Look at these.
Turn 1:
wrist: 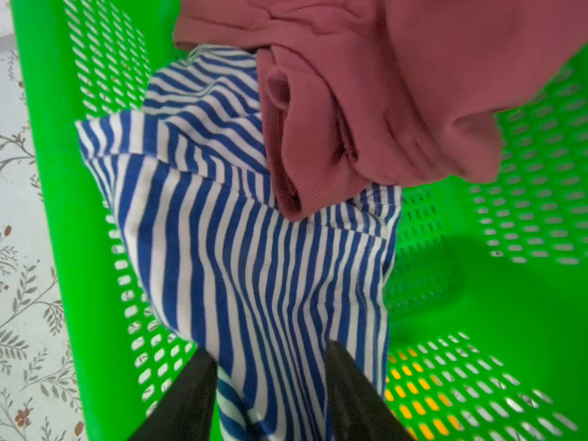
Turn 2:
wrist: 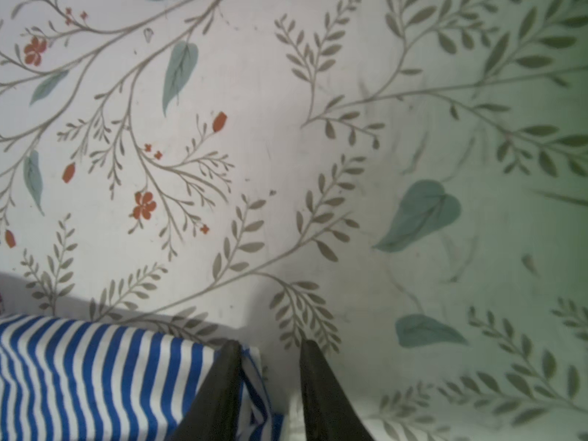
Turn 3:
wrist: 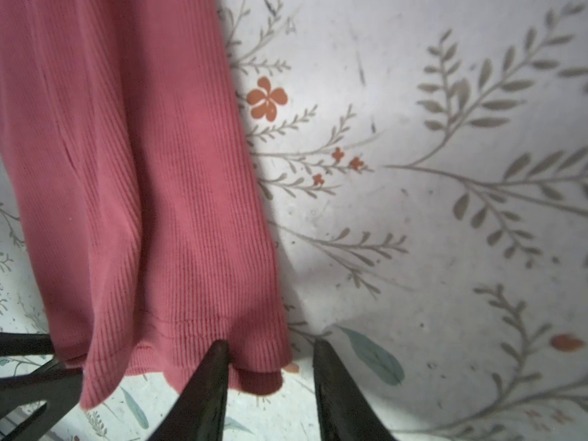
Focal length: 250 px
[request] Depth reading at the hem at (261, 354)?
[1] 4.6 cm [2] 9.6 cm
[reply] [2]
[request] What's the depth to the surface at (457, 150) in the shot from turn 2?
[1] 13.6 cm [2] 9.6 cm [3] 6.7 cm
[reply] [2]
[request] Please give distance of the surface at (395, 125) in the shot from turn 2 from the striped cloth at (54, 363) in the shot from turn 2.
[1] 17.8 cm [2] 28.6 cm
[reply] [1]
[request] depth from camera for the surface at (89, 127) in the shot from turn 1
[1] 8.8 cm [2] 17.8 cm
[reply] [1]
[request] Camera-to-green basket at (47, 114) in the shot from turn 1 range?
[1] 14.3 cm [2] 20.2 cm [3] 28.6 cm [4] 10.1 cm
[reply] [4]
